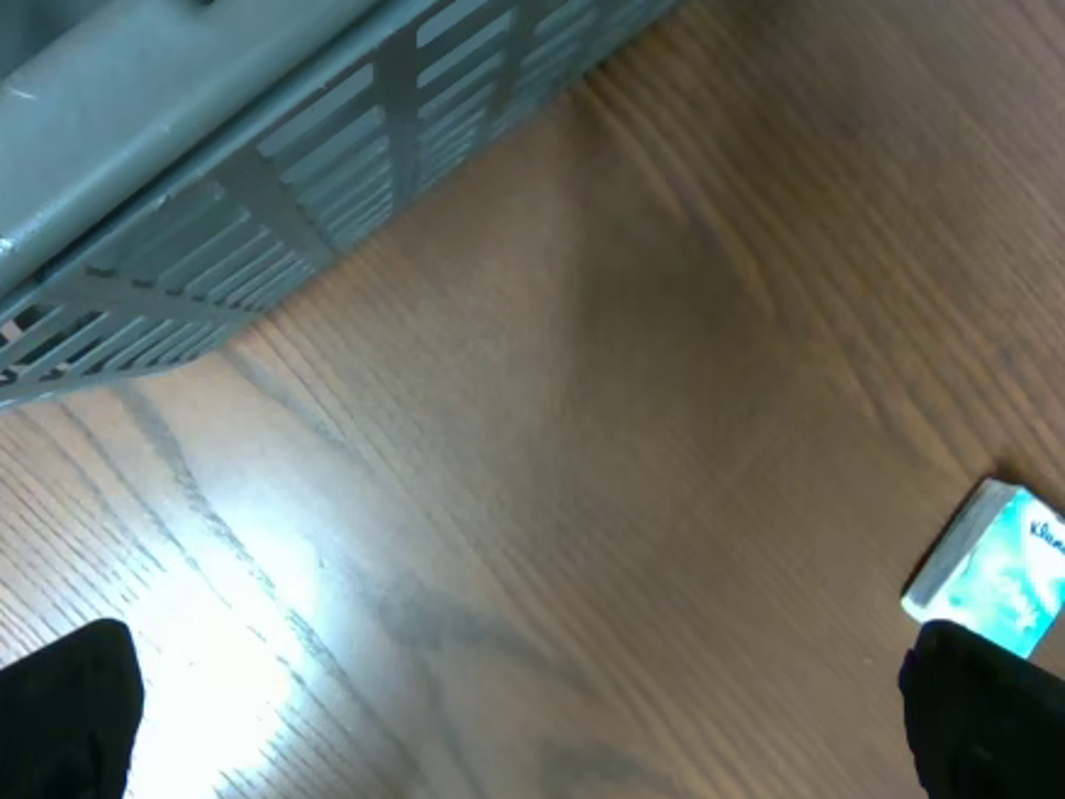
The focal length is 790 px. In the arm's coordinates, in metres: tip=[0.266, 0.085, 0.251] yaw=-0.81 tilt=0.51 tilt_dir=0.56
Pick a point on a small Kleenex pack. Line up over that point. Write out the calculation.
Small Kleenex pack: pixel (1010, 561)
Where the gripper would land: (447, 488)
Offset right in the image ≈ 0.247 m
Offset up in the image ≈ -0.029 m
Image right, in the arm's axes = (cos(yaw), sin(yaw)) = (cos(-0.81), sin(-0.81)) = (0.689, -0.724)
Image up, in the arm's axes = (-sin(yaw), cos(yaw)) = (0.724, 0.689)
Move = offset right · image right + offset up · image up = 0.247 · (0.689, -0.724) + (-0.029) · (0.724, 0.689) = (0.149, -0.199) m
Goal = tip + move = (0.266, 0.085) + (0.149, -0.199) = (0.415, -0.114) m
Distance to move = √(0.149² + (-0.199)²) = 0.249 m
Lined up already (within 0.02 m)? 0.249 ≥ 0.02, so no
